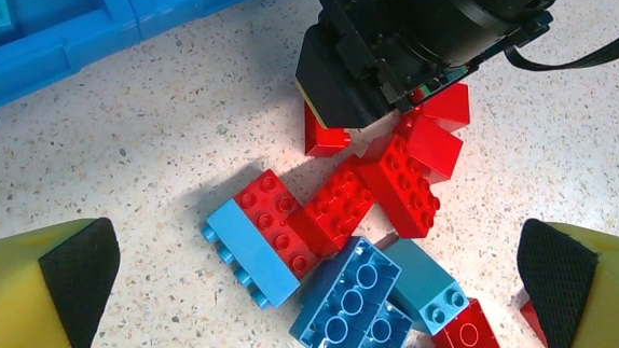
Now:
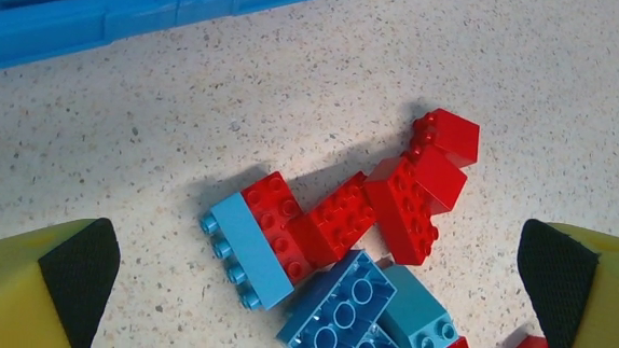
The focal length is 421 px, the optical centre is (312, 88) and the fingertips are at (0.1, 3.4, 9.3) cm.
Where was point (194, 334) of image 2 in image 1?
[213, 337]
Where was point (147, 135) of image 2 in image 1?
[135, 154]
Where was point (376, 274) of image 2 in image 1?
[380, 256]
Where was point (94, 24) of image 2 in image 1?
[56, 57]
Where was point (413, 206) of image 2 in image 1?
[409, 182]
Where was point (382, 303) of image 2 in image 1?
[388, 283]
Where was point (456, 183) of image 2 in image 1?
[452, 149]
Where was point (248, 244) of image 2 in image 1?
[249, 247]
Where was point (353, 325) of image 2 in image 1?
[362, 309]
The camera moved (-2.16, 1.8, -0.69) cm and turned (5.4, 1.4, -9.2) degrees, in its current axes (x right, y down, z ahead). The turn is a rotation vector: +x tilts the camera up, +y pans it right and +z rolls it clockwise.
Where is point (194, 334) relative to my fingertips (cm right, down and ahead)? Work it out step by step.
In image 1: (213, 337)
Lens distortion: small
Without the rotation = (213, 337) rotated by (-5.4, -1.4, 9.2) degrees = (151, 374)
Shift in x = 151 - 194 = -43 px
Pixels from centre = 151 - 312 = -161 px
Depth = (focal length * move right - pixels from centre * move ahead) / shift = (421 * (-2.16) - (-161) * (-0.69)) / (-43) = (-909.36 - 111.09) / (-43) = -1020.45 / (-43) = 23.7 cm
Right of the camera ~ -6.7 cm
Down from the camera ~ 14.0 cm
From the fingertips = (right, down, depth) - fingertips = (-6.7, 14.0, 23.7) - (0.1, 3.4, 9.3) = (-6.8, 10.6, 14.4) cm
Between the fingers? no
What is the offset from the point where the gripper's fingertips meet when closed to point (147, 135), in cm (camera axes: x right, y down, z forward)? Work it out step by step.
In image 1: (135, 154)
Lens distortion: small
Without the rotation = (135, 154) rotated by (-5.4, -1.4, 9.2) degrees = (108, 165)
Shift in x = 108 - 147 = -39 px
Pixels from centre = 108 - 312 = -204 px
Depth = (focal length * move right - pixels from centre * move ahead) / shift = (421 * (-2.16) - (-204) * (-0.69)) / (-39) = (-909.36 - 140.76) / (-39) = -1050.12 / (-39) = 26.9 cm
Right of the camera = (x - centre x) * depth / focal length = (147 - 312) * 26.9 / 421 = -10.5 cm
Down from the camera = (y - centre y) * depth / focal length = (135 - 88) * 26.9 / 421 = 3.0 cm
From the fingertips = (right, down, depth) - fingertips = (-10.5, 3.0, 26.9) - (0.1, 3.4, 9.3) = (-10.6, -0.4, 17.6) cm
Between the fingers? no
